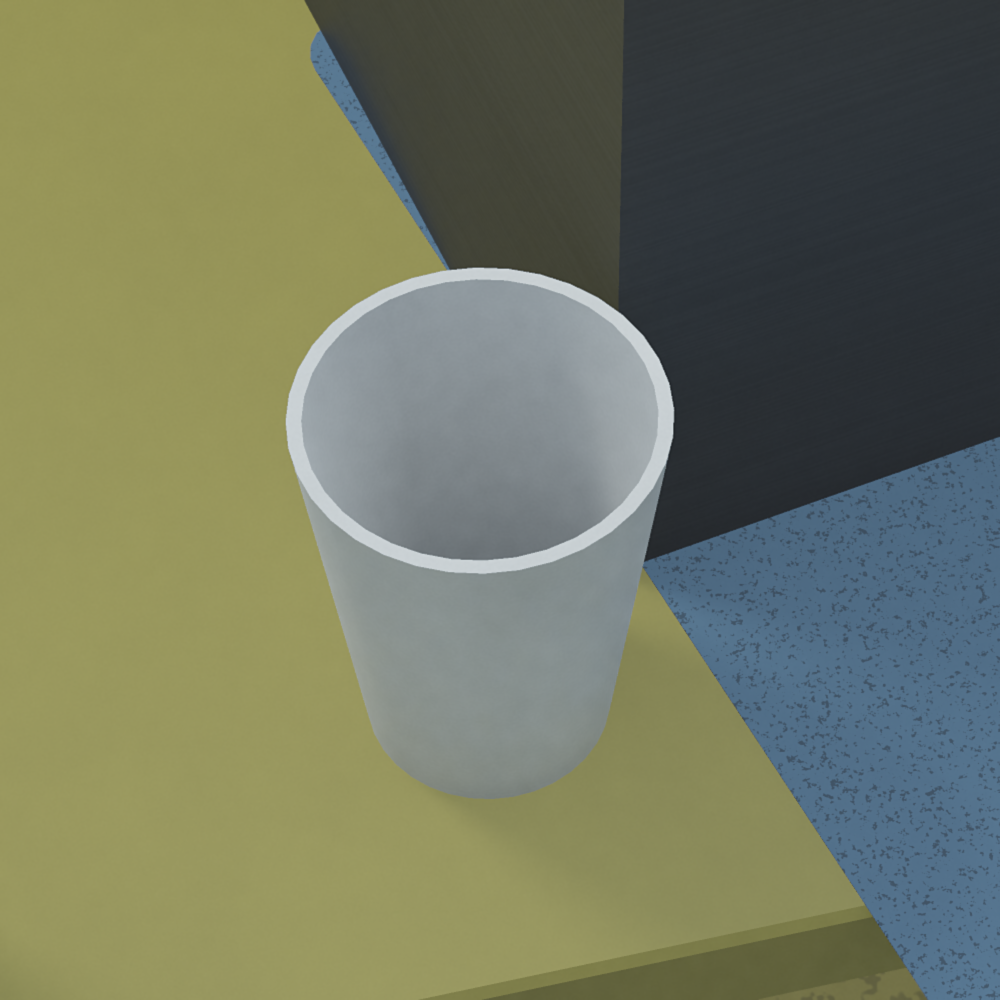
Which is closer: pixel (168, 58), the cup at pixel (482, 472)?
cup at pixel (482, 472)
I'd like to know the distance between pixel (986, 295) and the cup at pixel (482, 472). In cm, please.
11.7
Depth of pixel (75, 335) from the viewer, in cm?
83.7
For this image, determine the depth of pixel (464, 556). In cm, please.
77.5
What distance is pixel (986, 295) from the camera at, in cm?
76.8
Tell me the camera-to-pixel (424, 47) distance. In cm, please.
80.0
